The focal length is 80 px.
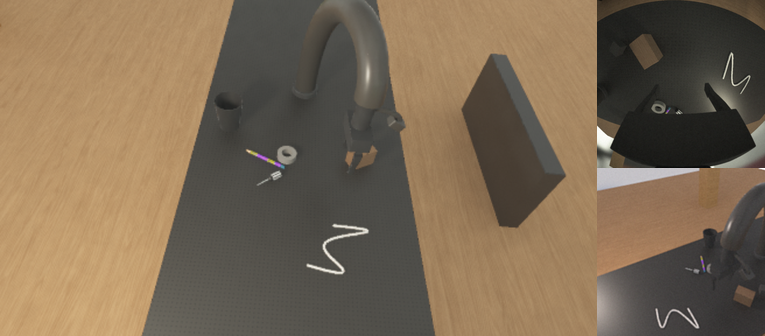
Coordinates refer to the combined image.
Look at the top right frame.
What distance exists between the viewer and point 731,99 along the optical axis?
320 mm

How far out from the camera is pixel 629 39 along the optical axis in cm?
19.2

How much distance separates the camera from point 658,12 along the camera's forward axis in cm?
15.7

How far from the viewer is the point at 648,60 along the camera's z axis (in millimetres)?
173

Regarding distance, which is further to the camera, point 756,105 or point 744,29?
point 756,105

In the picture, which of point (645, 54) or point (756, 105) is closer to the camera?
point (645, 54)

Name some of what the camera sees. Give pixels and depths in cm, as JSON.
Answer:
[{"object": "pencil", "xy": [667, 110], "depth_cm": 33.1}, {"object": "screwdriver", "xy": [678, 111], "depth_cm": 32.5}, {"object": "block", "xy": [646, 50], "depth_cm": 16.2}]

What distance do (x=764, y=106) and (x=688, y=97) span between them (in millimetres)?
638

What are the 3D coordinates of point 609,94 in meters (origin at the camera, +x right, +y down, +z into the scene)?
(-0.354, 0.051, 0.300)

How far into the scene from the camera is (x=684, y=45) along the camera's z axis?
21.0 centimetres

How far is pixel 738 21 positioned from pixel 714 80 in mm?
219

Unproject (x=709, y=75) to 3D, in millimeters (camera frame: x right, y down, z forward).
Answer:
(94, -29, 259)

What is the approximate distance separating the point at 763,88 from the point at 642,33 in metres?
0.60

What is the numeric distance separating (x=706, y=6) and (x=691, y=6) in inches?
1.57

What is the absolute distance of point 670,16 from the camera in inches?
6.59

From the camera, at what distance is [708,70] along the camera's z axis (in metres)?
0.25

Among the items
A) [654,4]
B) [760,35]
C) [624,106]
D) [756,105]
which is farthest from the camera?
[756,105]

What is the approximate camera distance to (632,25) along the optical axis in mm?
170
